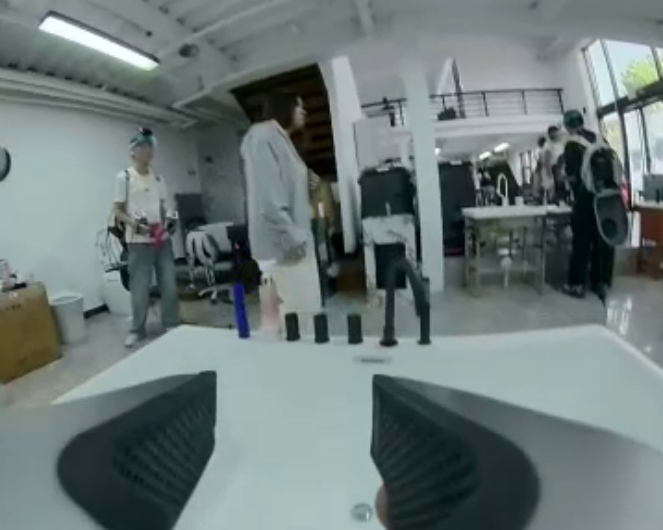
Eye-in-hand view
range to the surface at (336, 73): 3.05 m
camera range to the surface at (165, 112): 3.24 m
viewer distance to the surface at (115, 154): 2.90 m
the surface at (265, 60) observed depth: 2.76 m
nearer of the surface at (137, 143) and the surface at (52, 167): The surface at (137, 143)
viewer distance to the surface at (78, 165): 2.40 m
